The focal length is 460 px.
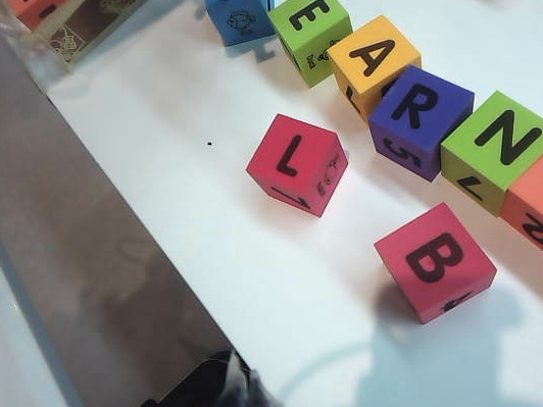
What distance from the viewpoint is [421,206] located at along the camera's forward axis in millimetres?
336

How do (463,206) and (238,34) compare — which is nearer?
(463,206)

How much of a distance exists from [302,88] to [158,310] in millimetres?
993

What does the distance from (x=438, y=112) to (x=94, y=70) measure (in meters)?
0.369

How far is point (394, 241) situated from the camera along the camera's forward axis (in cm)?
28.3

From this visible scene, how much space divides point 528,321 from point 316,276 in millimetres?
141

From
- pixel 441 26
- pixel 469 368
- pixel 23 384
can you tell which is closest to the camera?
pixel 469 368

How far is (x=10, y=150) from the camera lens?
1.685 meters

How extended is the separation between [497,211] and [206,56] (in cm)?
30.3

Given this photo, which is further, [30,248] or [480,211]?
[30,248]

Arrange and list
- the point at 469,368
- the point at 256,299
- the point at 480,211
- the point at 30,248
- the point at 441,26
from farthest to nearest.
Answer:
the point at 30,248, the point at 441,26, the point at 256,299, the point at 480,211, the point at 469,368

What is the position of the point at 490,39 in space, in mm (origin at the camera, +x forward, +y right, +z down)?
(365, 174, -130)

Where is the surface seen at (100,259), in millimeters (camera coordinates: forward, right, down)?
(1385, -501, 165)

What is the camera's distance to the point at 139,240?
4.469 ft

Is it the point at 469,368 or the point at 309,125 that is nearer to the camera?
the point at 469,368

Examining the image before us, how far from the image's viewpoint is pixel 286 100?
16.11 inches

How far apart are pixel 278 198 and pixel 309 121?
75mm

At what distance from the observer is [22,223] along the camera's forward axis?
1543mm

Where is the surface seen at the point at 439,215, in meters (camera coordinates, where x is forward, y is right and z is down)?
(0.279, 0.102, 0.007)

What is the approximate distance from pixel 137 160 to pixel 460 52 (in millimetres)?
298

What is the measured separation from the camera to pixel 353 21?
0.415m

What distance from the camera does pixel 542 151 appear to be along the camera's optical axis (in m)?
0.272

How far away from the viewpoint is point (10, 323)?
1.471 feet
